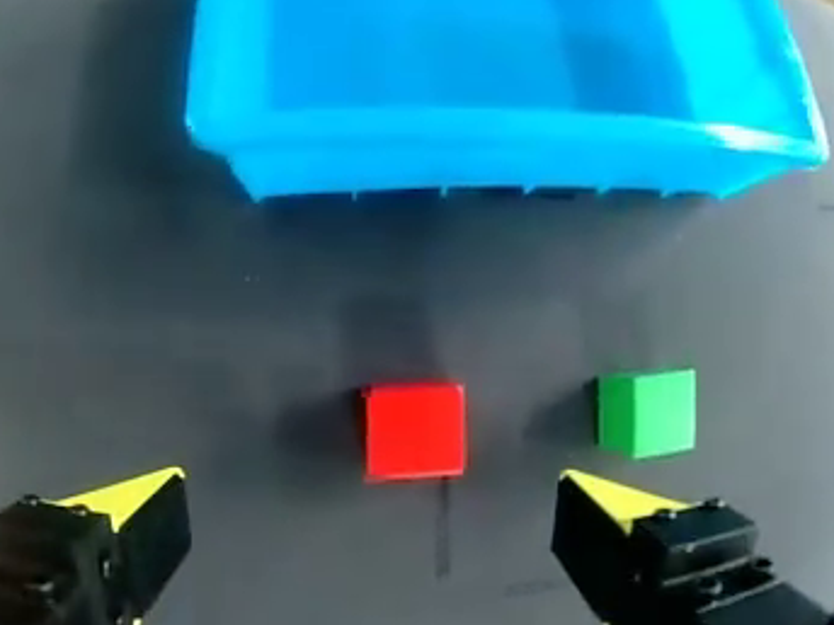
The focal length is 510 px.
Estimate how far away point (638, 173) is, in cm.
17.1
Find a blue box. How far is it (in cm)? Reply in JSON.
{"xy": [372, 146], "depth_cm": 13.5}
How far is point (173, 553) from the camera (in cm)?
9.3
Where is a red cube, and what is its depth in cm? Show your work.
Pixel: (413, 429)
Edges: (363, 434), (467, 428)
Span in the image = sqrt((467 - 363)**2 + (434 - 428)**2) = 104 px
Real span ~ 3.3 cm
Depth = focal length * real span / span in the image = 510 * 3.3 / 104 = 16.2 cm
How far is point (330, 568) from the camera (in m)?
0.18
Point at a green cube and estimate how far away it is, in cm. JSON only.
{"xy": [643, 408], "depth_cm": 15.7}
